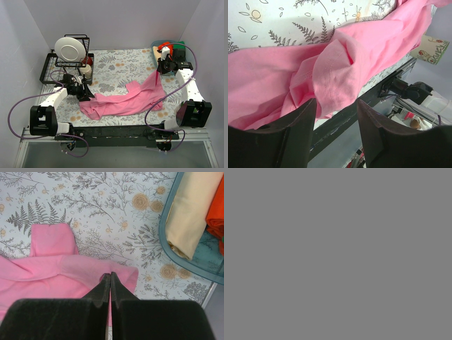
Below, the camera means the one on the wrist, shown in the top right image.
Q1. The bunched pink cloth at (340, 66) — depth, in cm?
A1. 14.1 cm

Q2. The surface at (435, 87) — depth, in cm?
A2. 75.5 cm

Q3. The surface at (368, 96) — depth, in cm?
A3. 47.3 cm

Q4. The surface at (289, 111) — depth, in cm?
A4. 19.2 cm

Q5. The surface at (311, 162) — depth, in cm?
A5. 39.2 cm

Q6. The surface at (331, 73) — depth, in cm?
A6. 14.5 cm

